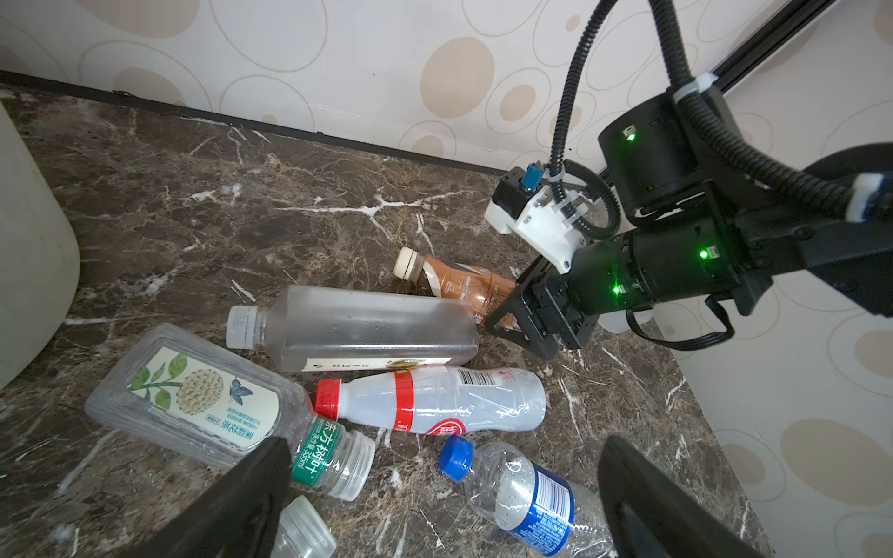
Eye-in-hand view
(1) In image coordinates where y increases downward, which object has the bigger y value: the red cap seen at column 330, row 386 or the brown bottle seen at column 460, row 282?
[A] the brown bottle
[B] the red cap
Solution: B
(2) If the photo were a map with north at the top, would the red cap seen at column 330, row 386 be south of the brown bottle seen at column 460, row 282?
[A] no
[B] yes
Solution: B
